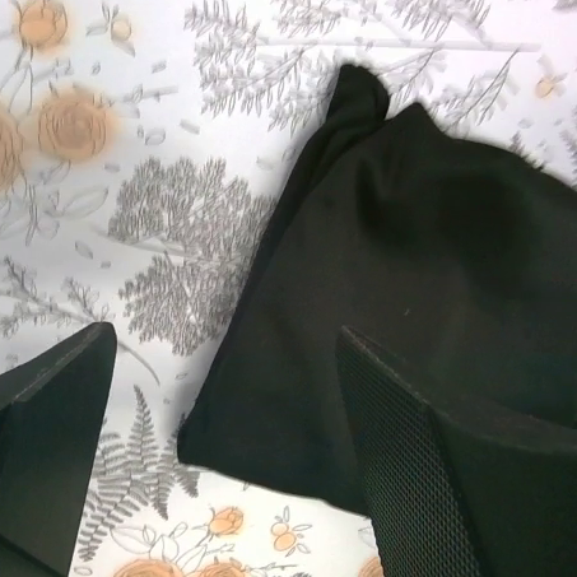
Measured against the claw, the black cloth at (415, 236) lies right.
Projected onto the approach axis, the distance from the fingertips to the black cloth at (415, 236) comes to 3 inches.
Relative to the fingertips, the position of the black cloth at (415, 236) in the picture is higher.
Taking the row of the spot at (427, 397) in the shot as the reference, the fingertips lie above it.
